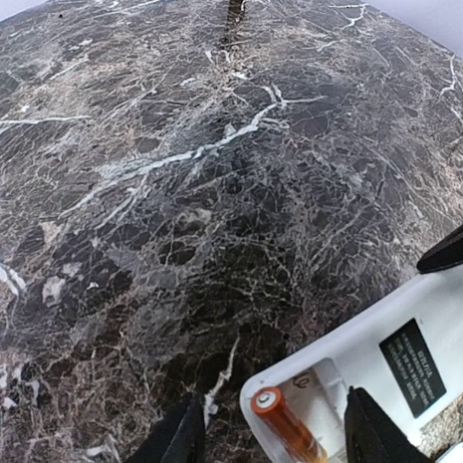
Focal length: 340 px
From the end effector fingertips to the orange battery it is 0.1 in.
